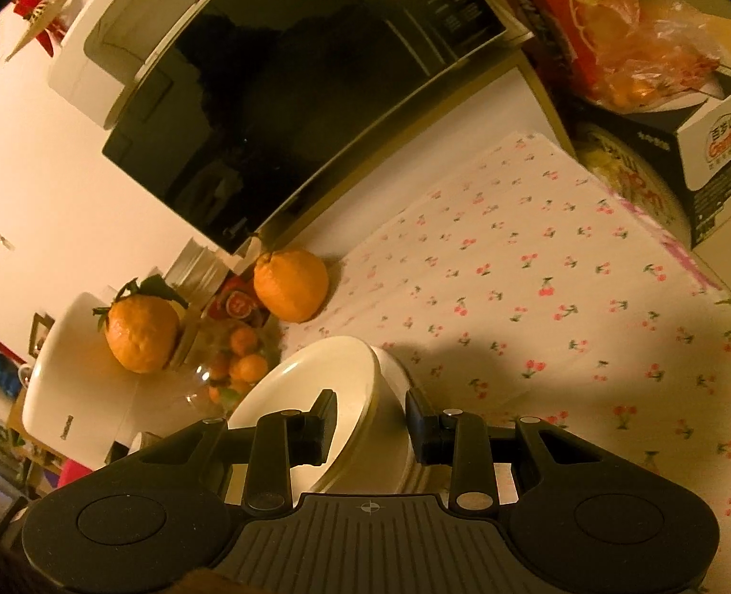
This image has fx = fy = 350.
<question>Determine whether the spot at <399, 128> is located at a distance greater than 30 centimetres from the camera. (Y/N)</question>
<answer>Y</answer>
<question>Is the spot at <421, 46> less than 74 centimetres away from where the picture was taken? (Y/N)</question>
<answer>Y</answer>
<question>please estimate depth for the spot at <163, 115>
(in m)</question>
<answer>0.315 metres</answer>
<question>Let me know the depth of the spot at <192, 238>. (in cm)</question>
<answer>45.8 centimetres</answer>
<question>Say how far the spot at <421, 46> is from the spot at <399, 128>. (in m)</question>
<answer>0.122 metres</answer>
